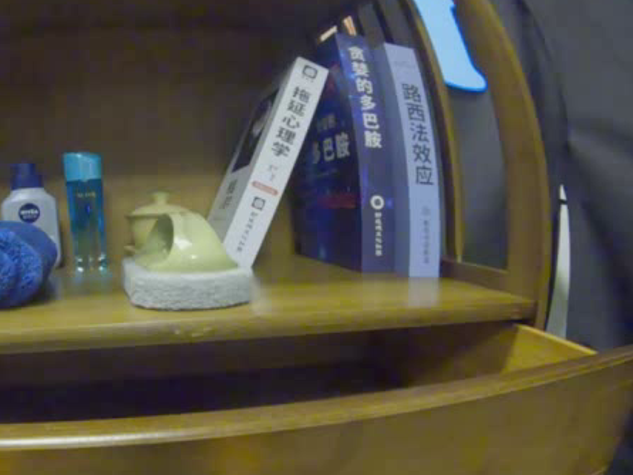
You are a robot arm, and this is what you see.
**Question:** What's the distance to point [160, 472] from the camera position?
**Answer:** around 114 mm

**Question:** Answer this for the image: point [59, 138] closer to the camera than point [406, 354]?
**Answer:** no

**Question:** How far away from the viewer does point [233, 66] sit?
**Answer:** around 599 mm

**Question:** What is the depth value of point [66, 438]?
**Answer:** around 105 mm

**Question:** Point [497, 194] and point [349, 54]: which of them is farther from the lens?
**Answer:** point [497, 194]

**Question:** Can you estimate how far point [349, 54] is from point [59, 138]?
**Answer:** around 356 mm

